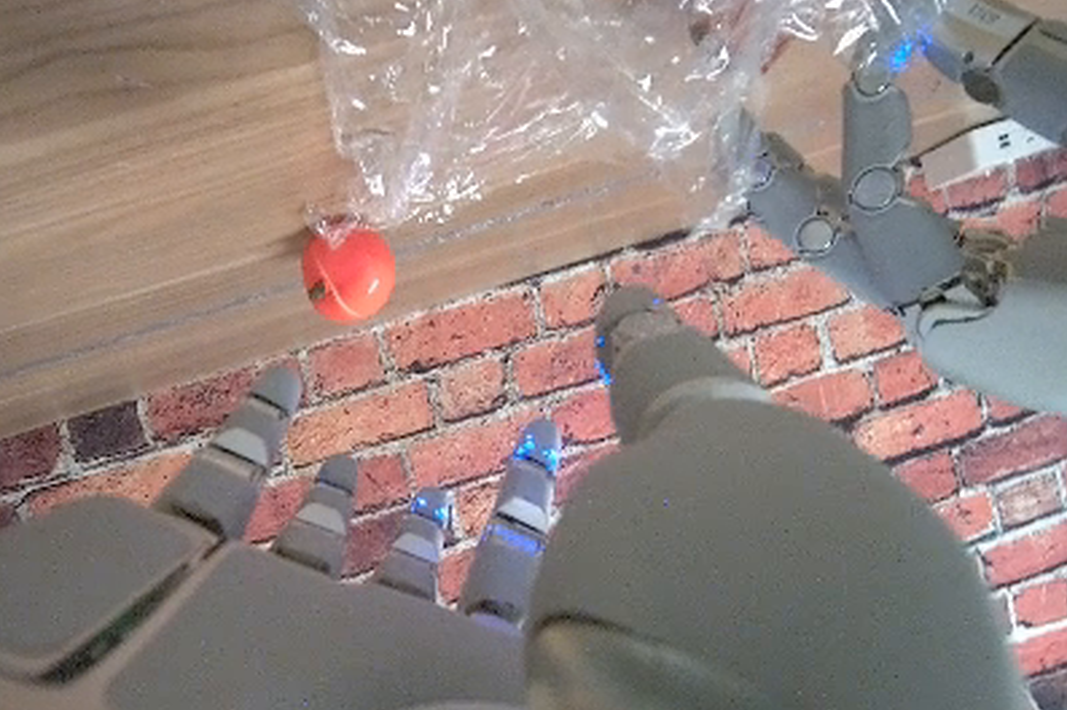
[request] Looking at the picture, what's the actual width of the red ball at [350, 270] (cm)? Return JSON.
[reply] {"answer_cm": 5.5}
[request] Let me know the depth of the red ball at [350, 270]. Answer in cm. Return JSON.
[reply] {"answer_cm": 36.1}
